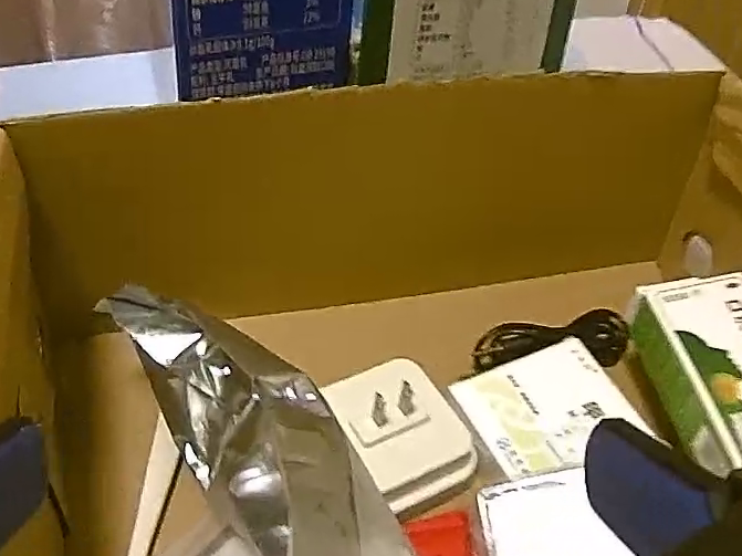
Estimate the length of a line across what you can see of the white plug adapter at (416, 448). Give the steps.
True size: about 6.0 cm
Edge pixels: (370, 368), (442, 492)
Size in the image = sqrt((442 - 370)^2 + (492 - 368)^2) = 143 px
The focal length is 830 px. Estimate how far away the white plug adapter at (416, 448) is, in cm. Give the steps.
Distance = focal length * true size / size in the image = 830 * 6.0 / 143 = 34.8 cm
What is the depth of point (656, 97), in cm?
35.6
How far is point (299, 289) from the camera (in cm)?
39.1
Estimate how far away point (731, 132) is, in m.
0.353
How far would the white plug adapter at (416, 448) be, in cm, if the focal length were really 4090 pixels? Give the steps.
Distance = focal length * true size / size in the image = 4090 * 6.0 / 143 = 171.6 cm
